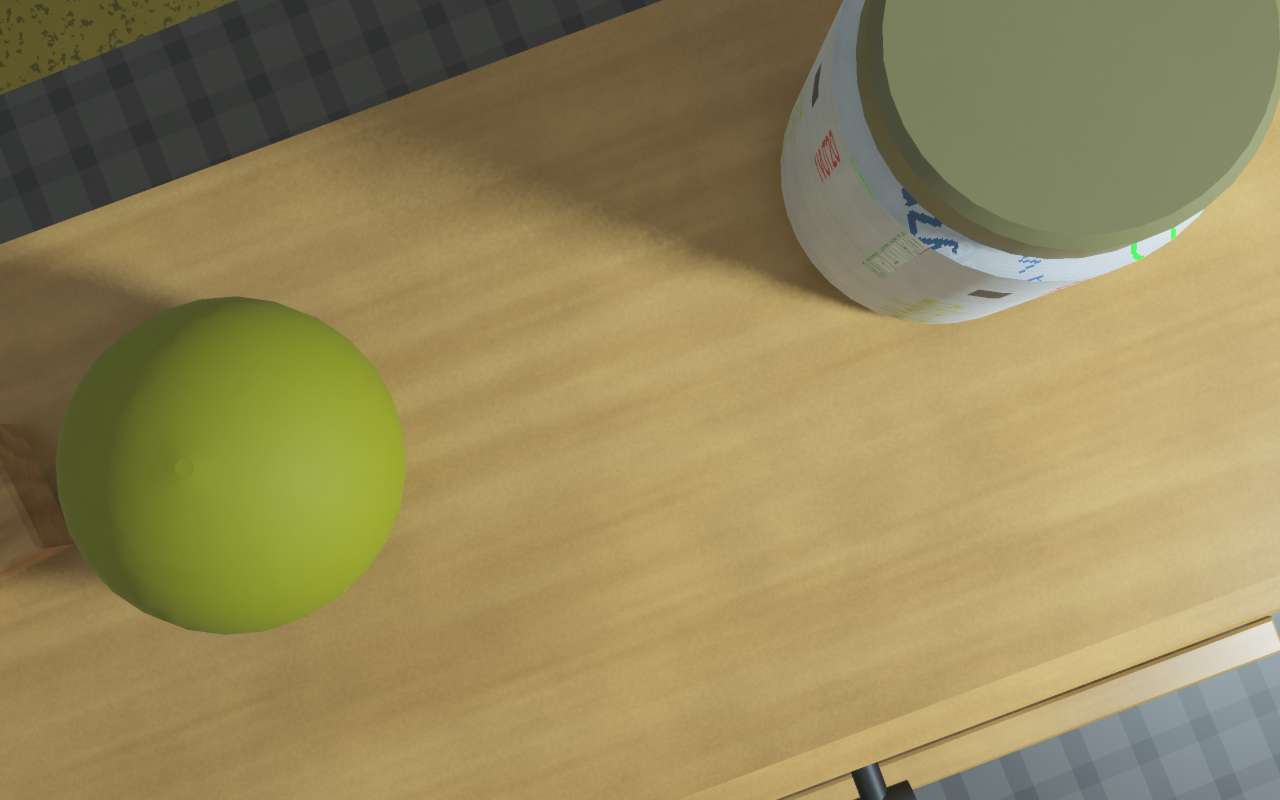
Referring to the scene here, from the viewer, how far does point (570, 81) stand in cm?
33.1

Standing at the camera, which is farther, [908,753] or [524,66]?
[908,753]

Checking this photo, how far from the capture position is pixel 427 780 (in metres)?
0.327

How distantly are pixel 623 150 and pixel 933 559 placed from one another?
0.374 feet

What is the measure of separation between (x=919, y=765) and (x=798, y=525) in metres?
0.199

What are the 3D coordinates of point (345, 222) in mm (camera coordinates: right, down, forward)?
(-66, -40, 330)

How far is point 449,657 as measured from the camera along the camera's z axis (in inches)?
12.90

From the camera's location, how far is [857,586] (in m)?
0.328

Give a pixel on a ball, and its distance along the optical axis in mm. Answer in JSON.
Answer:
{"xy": [230, 465], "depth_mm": 263}

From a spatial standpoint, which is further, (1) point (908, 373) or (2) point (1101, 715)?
(2) point (1101, 715)

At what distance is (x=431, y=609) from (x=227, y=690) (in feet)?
0.159

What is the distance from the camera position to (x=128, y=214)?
1.083 ft

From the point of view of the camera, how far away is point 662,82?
1.086 feet

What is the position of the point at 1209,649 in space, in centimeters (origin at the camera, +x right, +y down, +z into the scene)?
(19.0, 8.3, 49.5)

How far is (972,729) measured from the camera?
0.495 metres

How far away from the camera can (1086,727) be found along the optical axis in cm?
64.4

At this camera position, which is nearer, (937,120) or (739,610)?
(937,120)

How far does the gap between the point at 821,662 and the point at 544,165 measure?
0.126 meters
